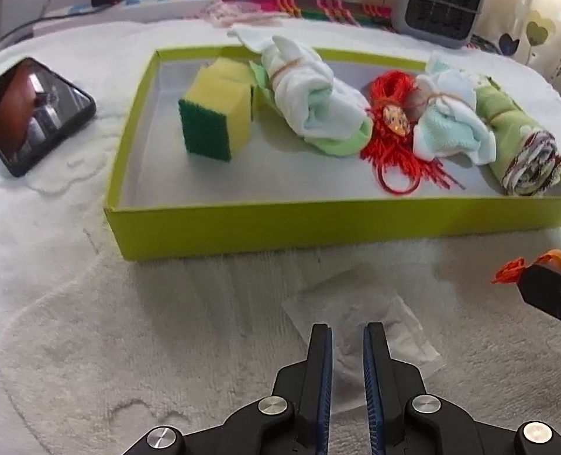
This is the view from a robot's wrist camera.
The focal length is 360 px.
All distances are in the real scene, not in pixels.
How long would a straight line from point (316, 155) to point (198, 172) be? Round it. roughly 0.07 m
How long would a straight line from point (305, 420) to point (152, 226) be? Round it. roughly 0.10 m
How long would a straight line from point (223, 226) to point (137, 73) be? Round it. roughly 0.20 m
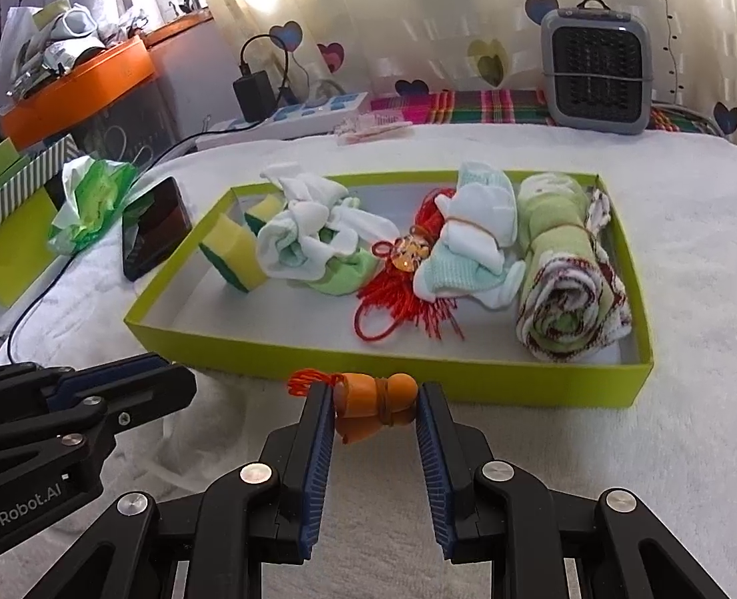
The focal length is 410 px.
How long would a straight line from point (255, 434) to point (284, 11) be? Round it. roughly 0.52 m
How long would a straight line from point (681, 131) to point (104, 337) be? Round it. roughly 0.62 m
How long would a straight line from point (177, 391) to point (434, 185) be? Round it. roughly 0.20 m
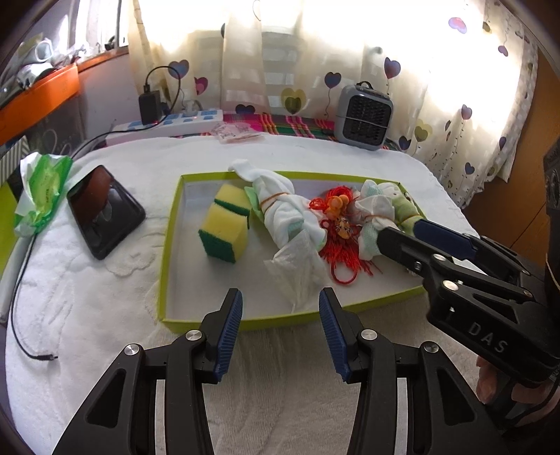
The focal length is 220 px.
How long would a straight line from point (222, 197) to point (170, 72) be? Round it. roughly 0.35 m
How long would a straight line from point (162, 153) to point (412, 154) be? Round it. roughly 0.70 m
How long would a straight line from point (360, 98) to point (224, 187) be? Round it. roughly 0.33 m
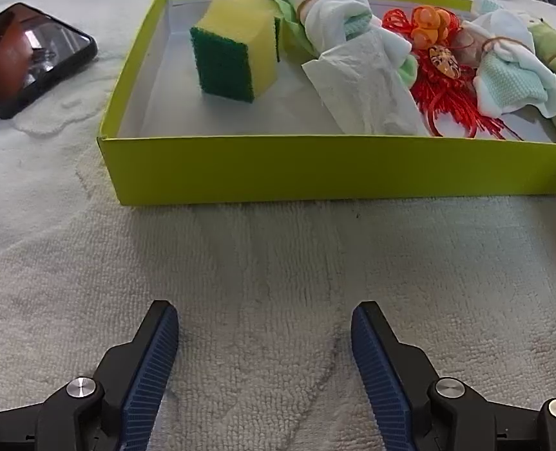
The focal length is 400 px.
How long would a straight line from point (518, 316) to point (305, 318) be? Round it. roughly 0.08 m
How long would a straight line from point (433, 139) to point (529, 321) be? Round it. roughly 0.08 m
How long would a straight line from point (194, 159) to point (155, 321) be? Round it. roughly 0.05 m
